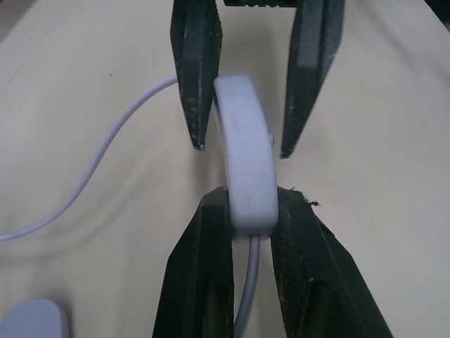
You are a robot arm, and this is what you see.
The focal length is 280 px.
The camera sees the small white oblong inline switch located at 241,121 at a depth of 8cm.
